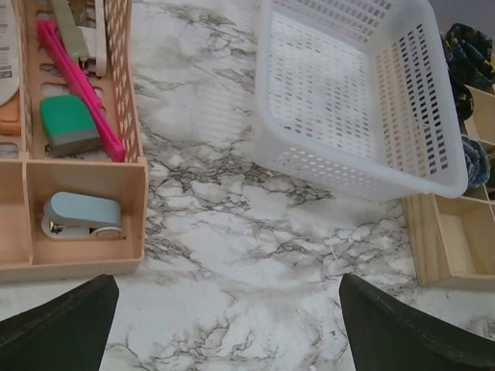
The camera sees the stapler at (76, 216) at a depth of 29 centimeters.
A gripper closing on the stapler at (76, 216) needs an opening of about 6 centimeters.
